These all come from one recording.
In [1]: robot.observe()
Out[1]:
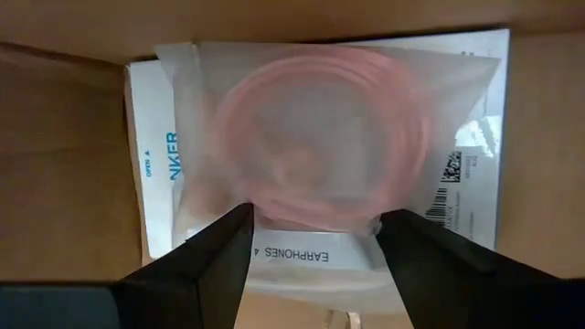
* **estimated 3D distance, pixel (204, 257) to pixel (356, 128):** 64 mm
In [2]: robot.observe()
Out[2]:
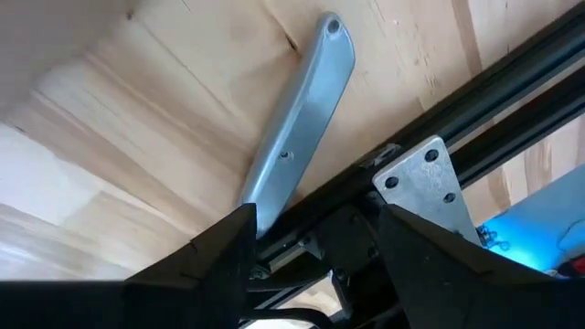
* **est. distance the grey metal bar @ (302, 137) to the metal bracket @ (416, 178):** 86 mm
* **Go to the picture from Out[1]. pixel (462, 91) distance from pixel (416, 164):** 28 mm
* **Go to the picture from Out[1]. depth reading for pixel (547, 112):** 97 mm
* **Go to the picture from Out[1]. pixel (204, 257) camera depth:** 67 mm
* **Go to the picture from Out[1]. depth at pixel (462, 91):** 96 mm
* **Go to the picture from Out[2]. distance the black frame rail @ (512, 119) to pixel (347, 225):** 147 mm
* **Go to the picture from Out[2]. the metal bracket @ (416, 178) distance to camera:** 201 mm
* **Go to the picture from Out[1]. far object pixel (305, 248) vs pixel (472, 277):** pixel (305, 248)
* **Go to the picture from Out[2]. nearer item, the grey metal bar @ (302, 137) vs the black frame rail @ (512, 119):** the grey metal bar
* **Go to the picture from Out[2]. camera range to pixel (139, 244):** 206 mm
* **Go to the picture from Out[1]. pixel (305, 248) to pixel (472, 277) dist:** 62 mm
